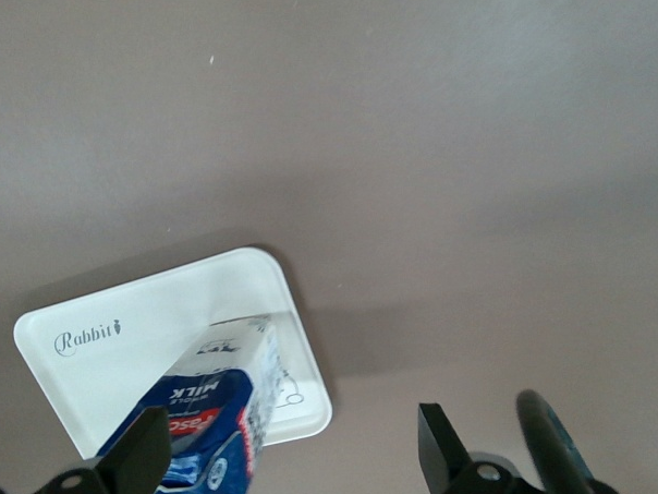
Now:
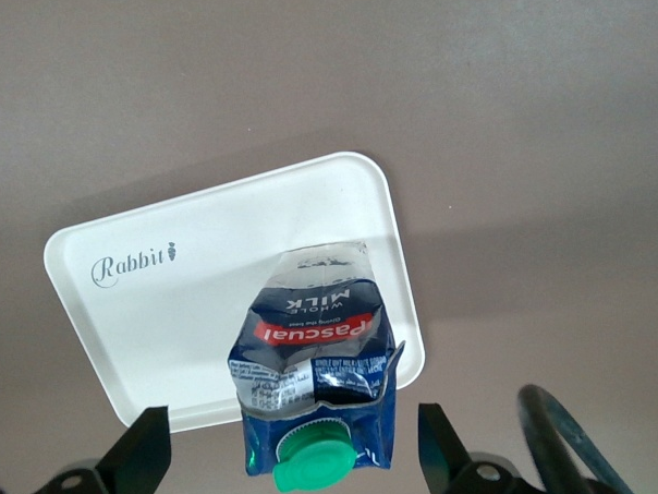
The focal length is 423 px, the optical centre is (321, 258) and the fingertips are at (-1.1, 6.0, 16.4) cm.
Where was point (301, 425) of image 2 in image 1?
out of view
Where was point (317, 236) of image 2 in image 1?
[232, 312]
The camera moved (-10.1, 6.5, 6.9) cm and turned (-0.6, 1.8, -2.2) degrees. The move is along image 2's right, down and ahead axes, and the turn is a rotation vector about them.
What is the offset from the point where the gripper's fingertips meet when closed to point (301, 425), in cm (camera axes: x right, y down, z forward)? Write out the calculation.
Same point in image 1: out of view, so can't triangulate
Estimated depth ≈ 16.7 cm
Right of the camera = (x - centre x) · depth / focal length = (301 - 321) · 16.7 / 423 = -0.8 cm
Down from the camera = (y - centre y) · depth / focal length = (425 - 258) · 16.7 / 423 = 6.6 cm
From the fingertips = (right, down, depth) - fingertips = (-0.8, 6.6, 16.7) - (-1.1, 6.0, 16.4) = (0.3, 0.6, 0.3) cm
Between the fingers? yes
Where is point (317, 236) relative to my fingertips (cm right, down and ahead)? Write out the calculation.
Same point in image 1: (232, 312)
Lens distortion: small
Corrected for the turn = (232, 312) rotated by (0.6, -1.8, 2.2) degrees = (216, 304)
Shift in x = 216 - 317 = -101 px
Pixels from centre = 216 - 321 = -105 px
Depth = (focal length · move right - pixels from centre · move ahead) / shift = (423 · (-10.1) - (-105) · 6.9) / (-101) = (-4272.3 - (-724.5)) / (-101) = -3547.8 / (-101) = 35.1 cm
Right of the camera = (x - centre x) · depth / focal length = (317 - 321) · 35.1 / 423 = -0.3 cm
Down from the camera = (y - centre y) · depth / focal length = (236 - 258) · 35.1 / 423 = -1.8 cm
From the fingertips = (right, down, depth) - fingertips = (-0.3, -1.8, 35.1) - (-1.1, 6.0, 16.4) = (0.8, -7.8, 18.7) cm
Between the fingers? no
